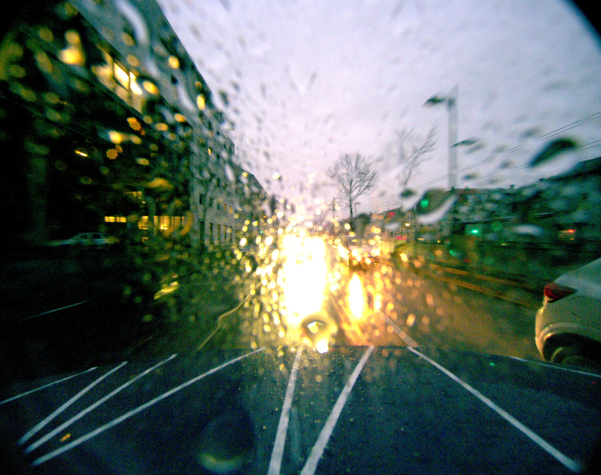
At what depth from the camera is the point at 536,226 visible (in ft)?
48.3

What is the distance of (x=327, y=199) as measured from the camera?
28.6 metres

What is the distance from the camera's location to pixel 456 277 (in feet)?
22.8

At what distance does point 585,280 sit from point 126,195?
3435 centimetres

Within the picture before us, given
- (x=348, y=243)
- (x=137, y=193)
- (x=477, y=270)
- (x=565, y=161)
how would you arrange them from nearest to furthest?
(x=477, y=270), (x=348, y=243), (x=565, y=161), (x=137, y=193)

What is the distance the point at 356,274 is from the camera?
11400 mm

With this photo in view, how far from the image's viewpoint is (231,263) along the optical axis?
11270 millimetres

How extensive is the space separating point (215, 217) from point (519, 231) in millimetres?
32776

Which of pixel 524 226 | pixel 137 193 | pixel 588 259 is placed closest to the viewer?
pixel 588 259

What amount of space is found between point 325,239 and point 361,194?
39.3 meters

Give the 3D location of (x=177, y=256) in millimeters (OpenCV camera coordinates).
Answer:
(-8127, 1117, 13820)

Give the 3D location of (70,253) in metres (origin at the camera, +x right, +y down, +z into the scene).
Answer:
(-14.01, 0.80, 12.79)

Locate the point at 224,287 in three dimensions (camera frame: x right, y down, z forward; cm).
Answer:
(-262, 160, 716)

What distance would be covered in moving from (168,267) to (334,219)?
29.9 metres

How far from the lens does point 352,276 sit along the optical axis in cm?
1149

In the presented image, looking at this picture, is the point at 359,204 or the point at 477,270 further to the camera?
the point at 359,204

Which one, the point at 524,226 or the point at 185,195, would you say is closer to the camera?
the point at 524,226

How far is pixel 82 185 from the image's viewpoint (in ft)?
77.2

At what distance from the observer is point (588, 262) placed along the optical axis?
5.82 feet

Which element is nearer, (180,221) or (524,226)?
(524,226)

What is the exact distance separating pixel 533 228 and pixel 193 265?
23.9 metres

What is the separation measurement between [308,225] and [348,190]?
1111 centimetres

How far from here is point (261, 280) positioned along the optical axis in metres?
8.56
